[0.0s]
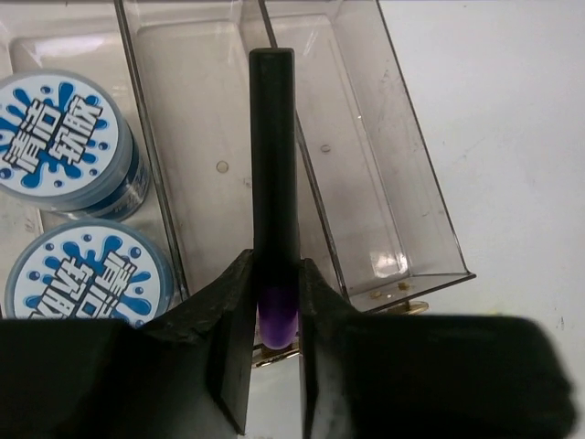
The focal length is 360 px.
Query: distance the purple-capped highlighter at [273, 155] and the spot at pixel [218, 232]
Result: about 13.5 centimeters
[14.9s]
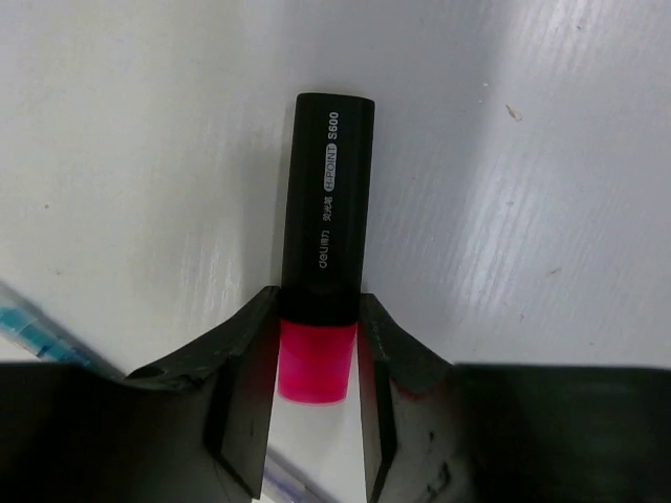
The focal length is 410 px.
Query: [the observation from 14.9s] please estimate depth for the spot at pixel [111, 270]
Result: about 15.0 centimeters
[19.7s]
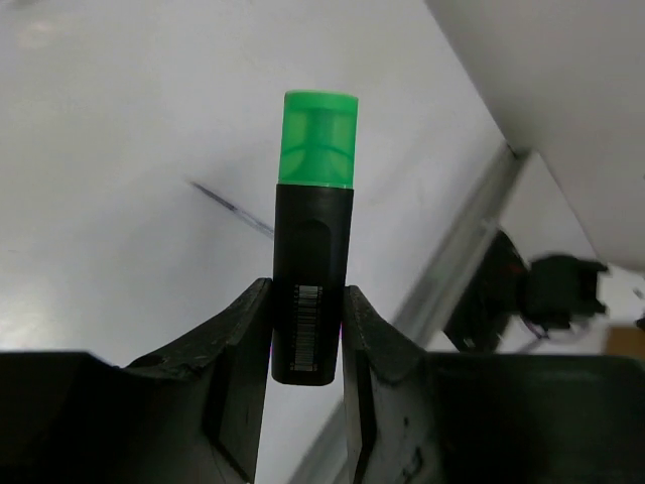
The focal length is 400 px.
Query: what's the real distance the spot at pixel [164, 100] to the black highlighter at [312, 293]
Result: about 29.3 centimeters
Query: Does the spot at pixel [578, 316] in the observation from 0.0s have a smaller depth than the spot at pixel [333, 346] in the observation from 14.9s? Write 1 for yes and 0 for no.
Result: 0
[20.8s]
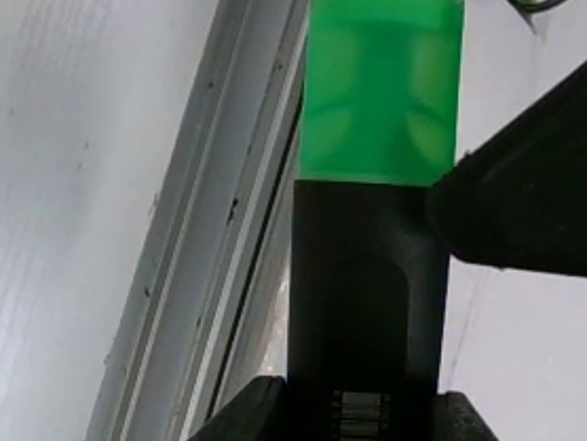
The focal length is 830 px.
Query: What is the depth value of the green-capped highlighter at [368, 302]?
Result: about 13.7 centimeters
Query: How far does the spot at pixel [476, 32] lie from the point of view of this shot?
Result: about 42.4 centimeters
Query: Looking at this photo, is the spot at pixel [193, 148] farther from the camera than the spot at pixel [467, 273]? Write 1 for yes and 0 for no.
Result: 0
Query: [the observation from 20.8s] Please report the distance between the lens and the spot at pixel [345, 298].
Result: about 13.8 centimeters
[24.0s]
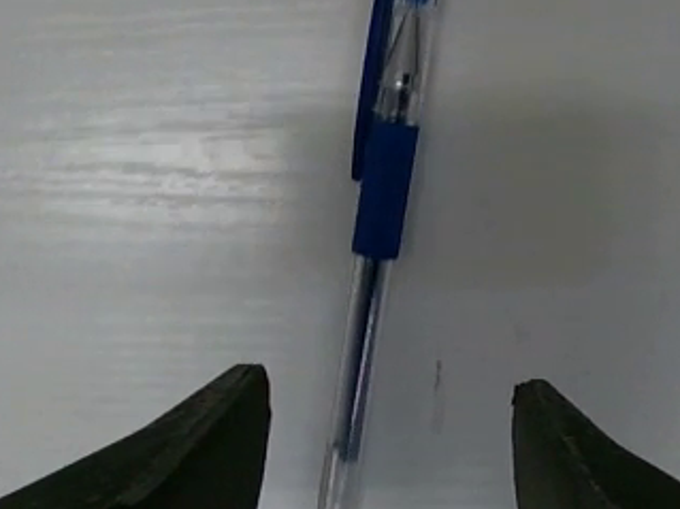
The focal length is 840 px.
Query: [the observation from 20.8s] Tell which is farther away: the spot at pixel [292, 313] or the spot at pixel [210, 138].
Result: the spot at pixel [210, 138]
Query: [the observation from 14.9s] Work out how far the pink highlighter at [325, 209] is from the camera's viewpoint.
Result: about 12.8 centimeters
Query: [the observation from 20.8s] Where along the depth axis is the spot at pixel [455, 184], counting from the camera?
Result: about 12.1 centimeters
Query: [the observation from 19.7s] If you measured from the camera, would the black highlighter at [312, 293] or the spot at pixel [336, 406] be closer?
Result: the black highlighter at [312, 293]
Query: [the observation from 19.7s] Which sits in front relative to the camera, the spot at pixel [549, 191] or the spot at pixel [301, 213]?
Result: the spot at pixel [301, 213]
